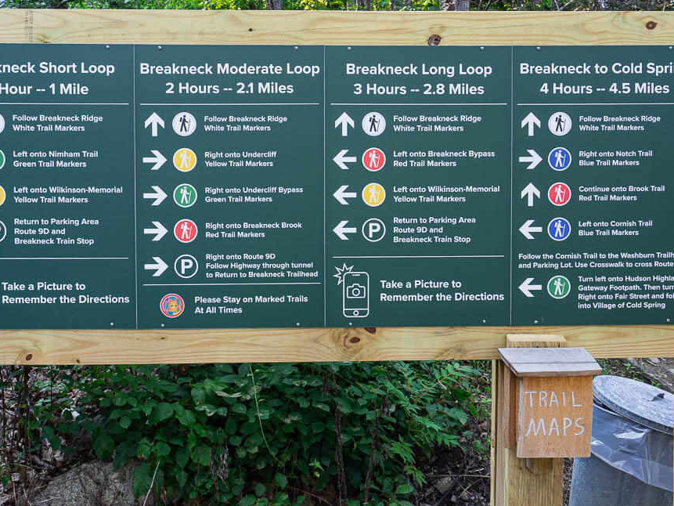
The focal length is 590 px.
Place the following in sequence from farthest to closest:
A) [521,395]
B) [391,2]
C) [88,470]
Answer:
1. [391,2]
2. [88,470]
3. [521,395]

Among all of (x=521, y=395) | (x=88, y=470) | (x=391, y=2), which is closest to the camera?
(x=521, y=395)

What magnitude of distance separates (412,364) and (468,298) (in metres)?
1.92

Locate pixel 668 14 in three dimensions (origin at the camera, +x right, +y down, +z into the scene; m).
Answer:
(1.53, -1.10, 2.78)

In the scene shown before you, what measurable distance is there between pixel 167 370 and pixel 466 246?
2224 millimetres

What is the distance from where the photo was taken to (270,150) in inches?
106

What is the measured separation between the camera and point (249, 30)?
2.67m

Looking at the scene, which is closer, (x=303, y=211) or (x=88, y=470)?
(x=303, y=211)

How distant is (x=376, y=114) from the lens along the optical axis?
271cm

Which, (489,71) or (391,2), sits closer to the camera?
(489,71)

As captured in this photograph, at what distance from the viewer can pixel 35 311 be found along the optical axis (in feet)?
8.62

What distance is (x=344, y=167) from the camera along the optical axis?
107 inches

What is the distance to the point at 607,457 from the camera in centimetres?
354

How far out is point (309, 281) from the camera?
2708mm

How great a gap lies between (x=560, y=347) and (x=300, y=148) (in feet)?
4.85

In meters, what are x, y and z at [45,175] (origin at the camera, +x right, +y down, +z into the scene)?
(-1.32, -0.35, 2.63)

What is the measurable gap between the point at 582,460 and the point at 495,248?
180 cm

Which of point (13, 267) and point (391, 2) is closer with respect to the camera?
point (13, 267)

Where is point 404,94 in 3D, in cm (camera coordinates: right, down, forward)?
(31, -72, 271)

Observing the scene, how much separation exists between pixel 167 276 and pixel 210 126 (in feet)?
2.34

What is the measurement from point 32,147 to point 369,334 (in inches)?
69.0

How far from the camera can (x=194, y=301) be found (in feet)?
8.80

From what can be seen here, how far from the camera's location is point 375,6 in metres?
7.43
